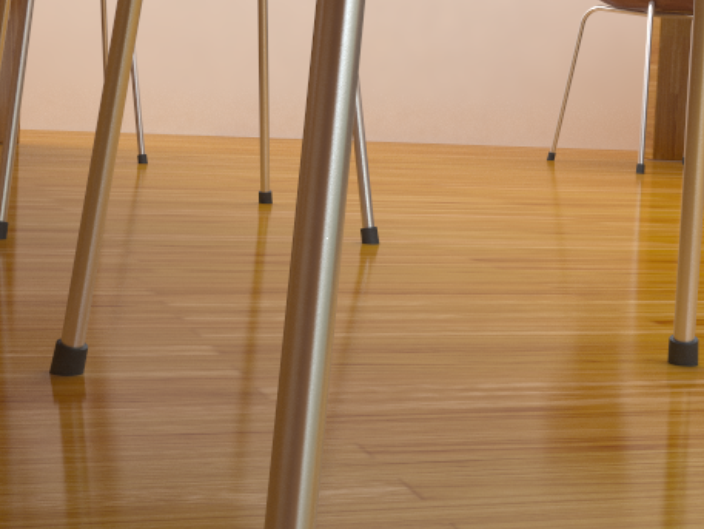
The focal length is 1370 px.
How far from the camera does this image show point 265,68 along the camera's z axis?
1.67 meters

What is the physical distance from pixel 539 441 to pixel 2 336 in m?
0.33

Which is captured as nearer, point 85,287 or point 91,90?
point 85,287

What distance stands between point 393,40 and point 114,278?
113 inches

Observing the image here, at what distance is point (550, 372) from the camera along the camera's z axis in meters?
0.77

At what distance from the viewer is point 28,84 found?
11.5 feet

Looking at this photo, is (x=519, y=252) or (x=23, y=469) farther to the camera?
(x=519, y=252)

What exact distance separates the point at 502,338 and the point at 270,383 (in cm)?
21

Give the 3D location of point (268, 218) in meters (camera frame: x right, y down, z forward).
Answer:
(-0.09, -0.05, 1.54)

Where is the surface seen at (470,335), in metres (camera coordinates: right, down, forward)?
(0.07, 0.04, 0.87)

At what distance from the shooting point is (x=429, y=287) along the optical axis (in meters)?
1.07

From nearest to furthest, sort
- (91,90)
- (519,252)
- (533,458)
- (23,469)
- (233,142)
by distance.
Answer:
(23,469) → (533,458) → (519,252) → (233,142) → (91,90)

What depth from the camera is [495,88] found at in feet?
12.9

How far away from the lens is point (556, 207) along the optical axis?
1.89 meters

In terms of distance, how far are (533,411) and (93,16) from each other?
3.06 m

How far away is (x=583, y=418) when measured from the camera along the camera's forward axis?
0.67 m

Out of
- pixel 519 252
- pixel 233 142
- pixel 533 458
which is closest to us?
pixel 533 458

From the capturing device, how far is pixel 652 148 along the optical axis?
3.46 metres

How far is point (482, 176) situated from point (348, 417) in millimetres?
1877

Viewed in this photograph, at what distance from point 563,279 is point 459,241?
0.86 feet

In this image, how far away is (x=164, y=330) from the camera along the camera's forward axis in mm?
832

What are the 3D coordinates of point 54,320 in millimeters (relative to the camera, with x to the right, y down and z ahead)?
(-185, 34, 848)

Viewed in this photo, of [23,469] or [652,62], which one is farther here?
[652,62]
